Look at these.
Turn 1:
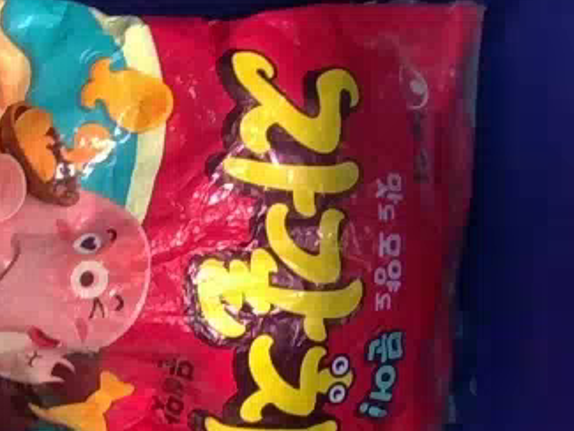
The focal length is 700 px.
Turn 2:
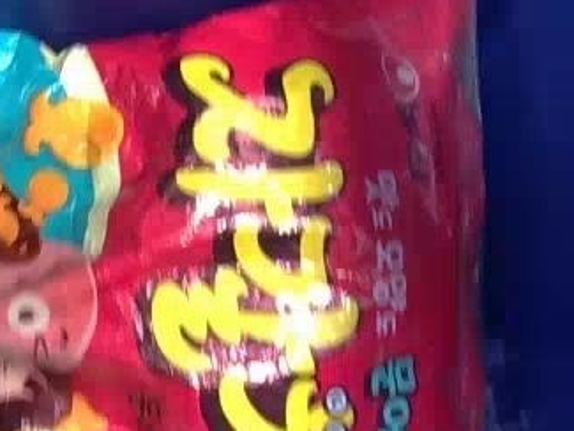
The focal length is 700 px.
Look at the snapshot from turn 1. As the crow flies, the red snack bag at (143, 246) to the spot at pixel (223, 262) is 2.5 centimeters.
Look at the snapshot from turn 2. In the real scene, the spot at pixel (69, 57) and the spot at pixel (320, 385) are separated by 12.4 centimeters, point to point.
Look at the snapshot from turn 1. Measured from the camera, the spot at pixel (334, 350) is 22.6 centimeters away.
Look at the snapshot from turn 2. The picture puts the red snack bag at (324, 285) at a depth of 20.0 centimeters.
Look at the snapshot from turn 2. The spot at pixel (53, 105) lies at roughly 20.3 centimeters from the camera.
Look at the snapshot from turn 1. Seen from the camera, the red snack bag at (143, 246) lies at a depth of 21.1 centimeters.
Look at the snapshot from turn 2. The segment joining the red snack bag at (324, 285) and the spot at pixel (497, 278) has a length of 8.6 centimeters.
